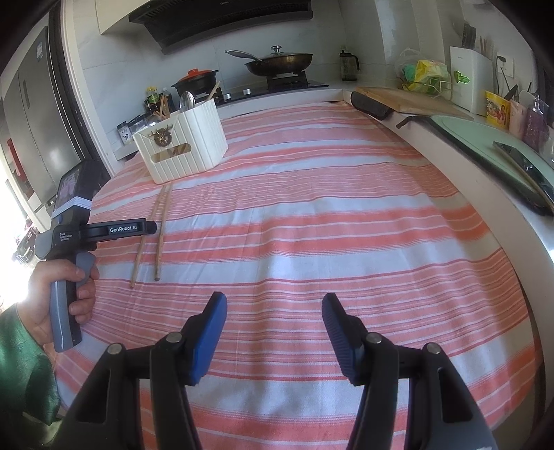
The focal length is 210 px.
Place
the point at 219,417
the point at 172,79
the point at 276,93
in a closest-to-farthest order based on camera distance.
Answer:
1. the point at 219,417
2. the point at 276,93
3. the point at 172,79

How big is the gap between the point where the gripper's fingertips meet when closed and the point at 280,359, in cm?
4.6

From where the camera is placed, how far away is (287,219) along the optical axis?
229mm

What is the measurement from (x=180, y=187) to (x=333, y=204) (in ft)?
0.872

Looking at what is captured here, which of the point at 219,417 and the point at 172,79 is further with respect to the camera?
the point at 172,79

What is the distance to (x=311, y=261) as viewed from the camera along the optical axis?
0.186 metres

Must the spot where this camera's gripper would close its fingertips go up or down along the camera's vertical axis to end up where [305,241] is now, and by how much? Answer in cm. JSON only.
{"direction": "up", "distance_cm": 3.5}

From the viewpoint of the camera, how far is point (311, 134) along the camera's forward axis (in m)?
0.400

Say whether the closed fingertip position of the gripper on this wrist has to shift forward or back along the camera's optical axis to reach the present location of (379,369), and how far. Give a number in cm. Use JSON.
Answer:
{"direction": "back", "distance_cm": 7.3}

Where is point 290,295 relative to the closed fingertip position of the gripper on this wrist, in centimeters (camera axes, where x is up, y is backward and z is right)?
(-0.9, -3.7, 1.3)

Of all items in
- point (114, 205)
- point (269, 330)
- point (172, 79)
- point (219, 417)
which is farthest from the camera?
point (172, 79)

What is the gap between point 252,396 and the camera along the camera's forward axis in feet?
0.369

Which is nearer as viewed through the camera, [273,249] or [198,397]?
[198,397]

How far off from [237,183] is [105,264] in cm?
24.2

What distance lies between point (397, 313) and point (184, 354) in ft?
0.471

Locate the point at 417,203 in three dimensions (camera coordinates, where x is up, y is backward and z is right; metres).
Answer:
(0.042, -0.207, 0.170)

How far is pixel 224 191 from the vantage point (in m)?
0.306

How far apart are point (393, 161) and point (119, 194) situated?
1.942 feet

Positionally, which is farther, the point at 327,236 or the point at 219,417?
the point at 327,236

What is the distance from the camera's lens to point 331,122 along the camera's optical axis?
448 mm

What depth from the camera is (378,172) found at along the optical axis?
0.266 m

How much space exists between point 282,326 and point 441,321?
0.413 feet

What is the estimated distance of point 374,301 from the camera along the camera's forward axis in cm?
14.6

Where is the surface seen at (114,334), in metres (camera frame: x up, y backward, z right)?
(-0.100, -0.160, -0.167)

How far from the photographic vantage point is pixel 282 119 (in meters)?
0.535

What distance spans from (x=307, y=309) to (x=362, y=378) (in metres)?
0.095

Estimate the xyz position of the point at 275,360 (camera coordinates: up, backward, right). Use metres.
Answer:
(-0.084, -0.130, 0.001)
